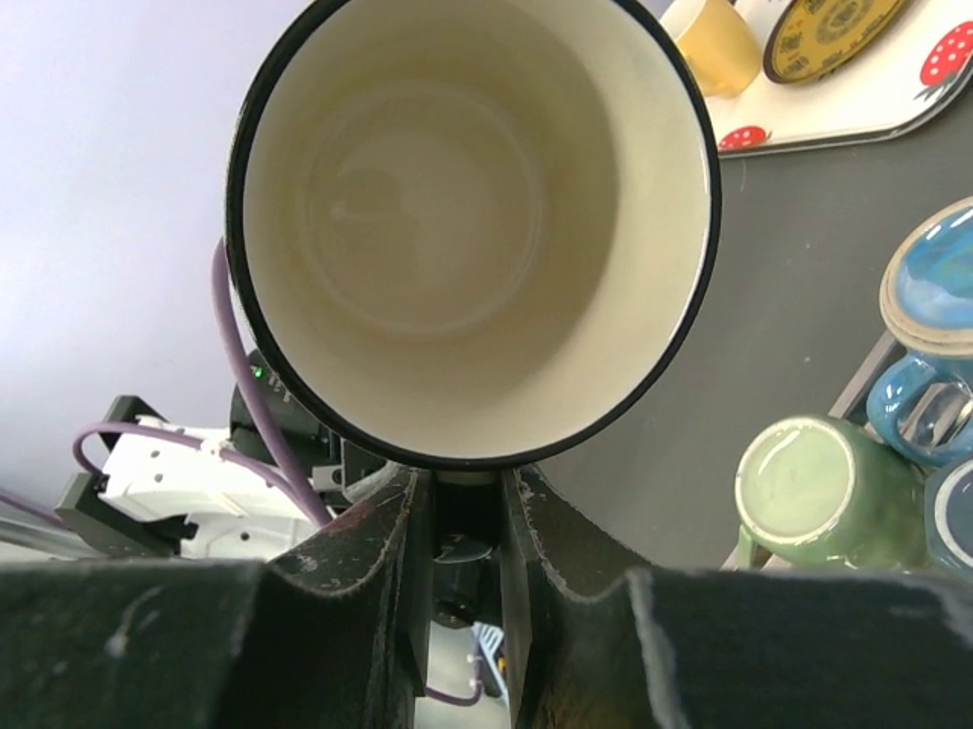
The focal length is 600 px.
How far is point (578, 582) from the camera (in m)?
0.067
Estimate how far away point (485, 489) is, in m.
0.133
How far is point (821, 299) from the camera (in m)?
0.460
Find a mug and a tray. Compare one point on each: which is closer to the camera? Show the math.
Mug: at (475, 183), depth ≈ 14.9 cm
Tray: at (879, 97), depth ≈ 48.6 cm
Depths: 14.9 < 48.6
Closer: mug
